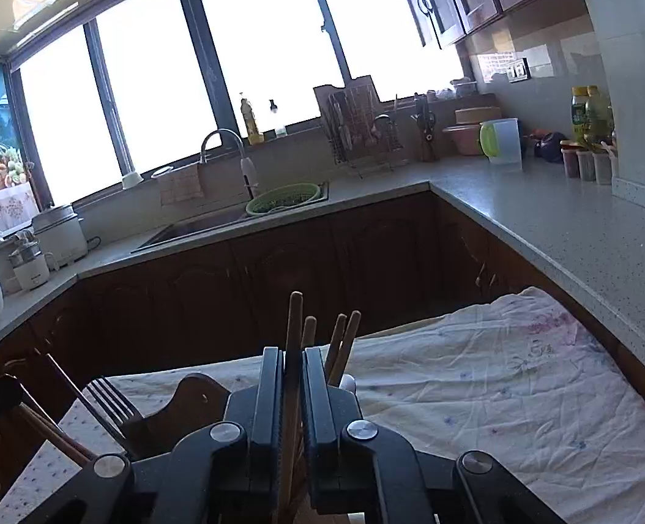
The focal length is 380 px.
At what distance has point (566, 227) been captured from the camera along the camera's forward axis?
1.890 feet

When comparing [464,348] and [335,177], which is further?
[335,177]

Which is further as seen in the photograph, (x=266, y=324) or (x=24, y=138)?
(x=24, y=138)

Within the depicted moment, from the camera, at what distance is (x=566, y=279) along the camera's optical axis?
443mm

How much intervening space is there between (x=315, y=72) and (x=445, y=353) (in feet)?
5.598

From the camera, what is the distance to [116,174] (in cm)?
193.4

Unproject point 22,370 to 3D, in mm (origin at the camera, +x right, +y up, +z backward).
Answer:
(-1003, -373, -937)

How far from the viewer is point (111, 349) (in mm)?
1460

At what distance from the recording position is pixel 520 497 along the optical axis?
5.8cm

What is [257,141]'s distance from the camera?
5.561 ft

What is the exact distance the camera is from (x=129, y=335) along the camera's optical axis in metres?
1.429

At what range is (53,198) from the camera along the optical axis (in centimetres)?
197.2

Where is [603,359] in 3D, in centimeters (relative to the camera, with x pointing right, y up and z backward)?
(33.5, -11.3, -34.4)

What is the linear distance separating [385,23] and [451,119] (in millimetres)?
644

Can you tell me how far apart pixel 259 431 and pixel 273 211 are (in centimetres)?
130.5

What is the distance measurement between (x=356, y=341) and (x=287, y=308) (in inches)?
33.76

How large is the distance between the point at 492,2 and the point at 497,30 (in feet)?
1.060

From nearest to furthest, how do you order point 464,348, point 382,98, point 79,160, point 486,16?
point 464,348 → point 486,16 → point 382,98 → point 79,160

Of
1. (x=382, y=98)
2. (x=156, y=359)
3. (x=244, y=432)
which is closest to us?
(x=244, y=432)

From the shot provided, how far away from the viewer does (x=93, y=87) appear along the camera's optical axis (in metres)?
1.754

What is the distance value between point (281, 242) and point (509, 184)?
2.496 feet

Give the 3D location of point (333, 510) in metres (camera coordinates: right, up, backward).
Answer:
(0.004, -0.054, -0.069)

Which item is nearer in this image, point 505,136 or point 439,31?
point 505,136
